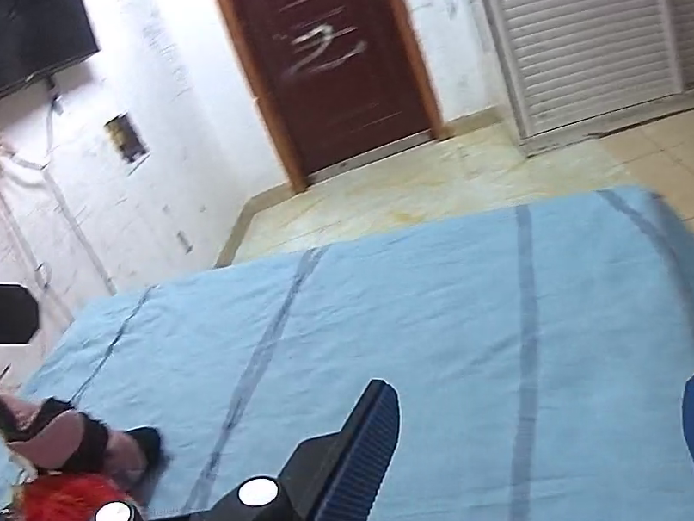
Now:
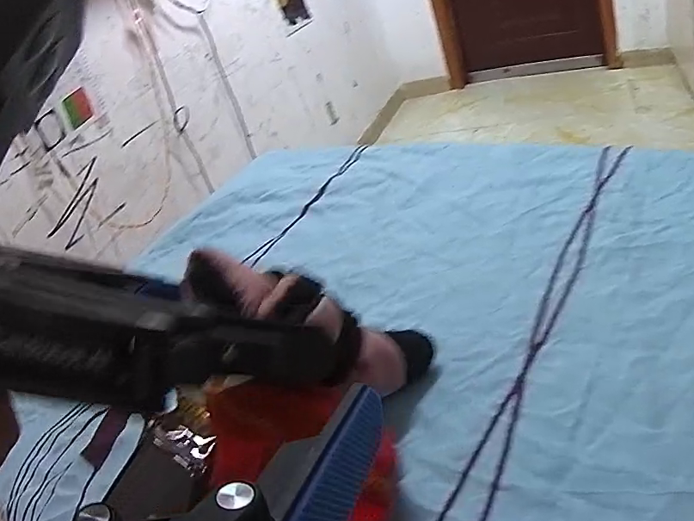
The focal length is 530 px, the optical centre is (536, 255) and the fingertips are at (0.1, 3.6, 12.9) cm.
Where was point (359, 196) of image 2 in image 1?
[143, 331]
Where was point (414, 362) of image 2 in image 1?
[149, 450]
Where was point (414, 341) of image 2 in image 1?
[147, 435]
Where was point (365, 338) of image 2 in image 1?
[110, 437]
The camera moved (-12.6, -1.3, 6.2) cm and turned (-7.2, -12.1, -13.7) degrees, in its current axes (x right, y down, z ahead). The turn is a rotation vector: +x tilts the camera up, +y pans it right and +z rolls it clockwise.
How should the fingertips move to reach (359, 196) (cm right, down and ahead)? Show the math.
Same point in image 1: (143, 331)
Lens distortion: too large to triangulate
Depth by eye ≈ 35.0 cm
Right of the camera ≈ -12.2 cm
Down from the camera ≈ -4.0 cm
Offset = (right, down, depth) - fingertips = (-12.2, -4.0, 35.0) - (0.1, 3.6, 12.9) = (-12.3, -7.6, 22.1) cm
Between the fingers? no
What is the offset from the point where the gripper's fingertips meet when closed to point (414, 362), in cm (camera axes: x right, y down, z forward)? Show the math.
Same point in image 1: (149, 450)
Lens distortion: too large to triangulate
Depth by eye ≈ 20.8 cm
Right of the camera ≈ -4.9 cm
Down from the camera ≈ 4.3 cm
Offset = (right, down, depth) - fingertips = (-4.9, 4.3, 20.8) - (0.1, 3.6, 12.9) = (-5.0, 0.7, 7.9) cm
Between the fingers? no
